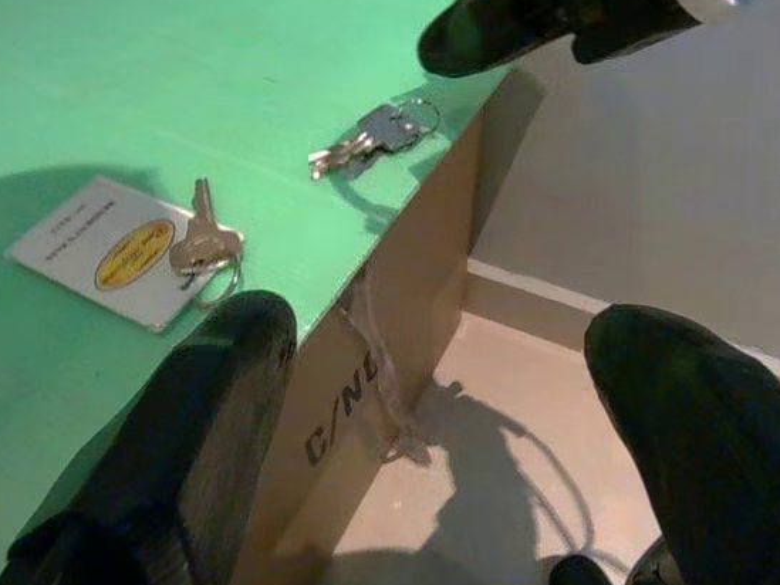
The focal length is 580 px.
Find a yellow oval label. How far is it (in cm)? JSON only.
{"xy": [135, 254], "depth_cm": 22.5}
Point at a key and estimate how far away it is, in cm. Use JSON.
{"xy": [208, 247], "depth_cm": 22.7}
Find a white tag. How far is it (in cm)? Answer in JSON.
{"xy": [104, 244], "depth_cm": 22.8}
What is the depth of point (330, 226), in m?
0.240
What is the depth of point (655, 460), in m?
0.083
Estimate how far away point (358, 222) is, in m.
0.242
